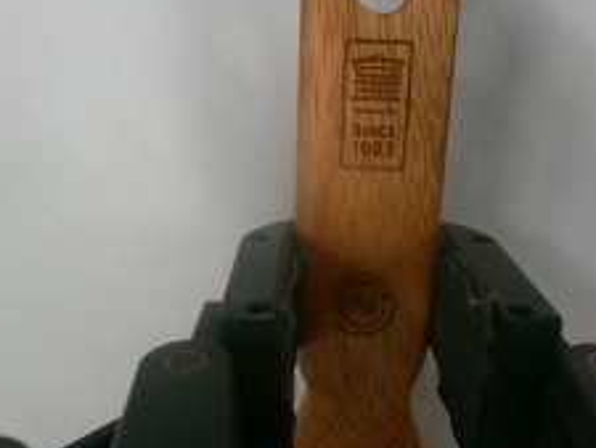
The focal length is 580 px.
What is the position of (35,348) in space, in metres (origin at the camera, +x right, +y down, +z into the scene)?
(-0.067, 0.032, 0.147)

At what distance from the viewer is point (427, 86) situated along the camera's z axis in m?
0.089

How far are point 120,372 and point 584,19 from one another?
142 millimetres

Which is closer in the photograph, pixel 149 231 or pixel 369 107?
pixel 369 107

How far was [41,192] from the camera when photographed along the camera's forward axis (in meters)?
0.146

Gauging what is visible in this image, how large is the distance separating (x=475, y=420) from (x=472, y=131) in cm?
8.0

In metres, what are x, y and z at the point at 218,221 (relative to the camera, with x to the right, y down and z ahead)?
(-0.020, -0.001, 0.143)

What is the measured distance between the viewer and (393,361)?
95mm

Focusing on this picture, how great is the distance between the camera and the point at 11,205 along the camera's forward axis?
14.6cm

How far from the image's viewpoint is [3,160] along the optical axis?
146 mm

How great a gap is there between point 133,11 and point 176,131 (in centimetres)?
3.1

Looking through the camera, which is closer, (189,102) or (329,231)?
(329,231)

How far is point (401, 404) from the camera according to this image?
96 mm

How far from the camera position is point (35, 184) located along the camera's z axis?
0.146 meters

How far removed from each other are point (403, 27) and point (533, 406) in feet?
0.188

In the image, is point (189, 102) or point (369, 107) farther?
point (189, 102)

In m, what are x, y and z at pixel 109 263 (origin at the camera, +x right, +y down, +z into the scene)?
(-0.047, 0.010, 0.145)

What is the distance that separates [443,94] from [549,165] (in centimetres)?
6.1

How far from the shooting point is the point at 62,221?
5.72 inches

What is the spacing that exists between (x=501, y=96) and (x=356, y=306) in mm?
72

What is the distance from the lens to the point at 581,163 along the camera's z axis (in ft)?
0.447
